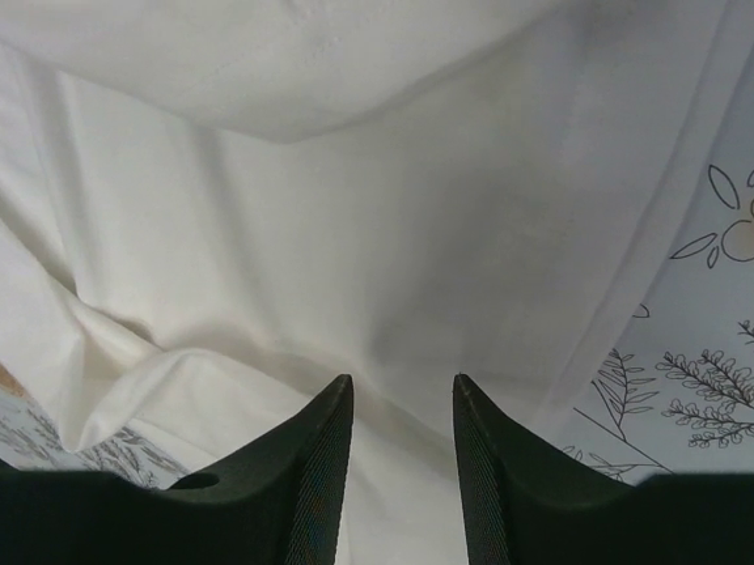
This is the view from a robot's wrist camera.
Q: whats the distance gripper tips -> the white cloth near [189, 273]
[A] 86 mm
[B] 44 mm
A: [A] 86 mm
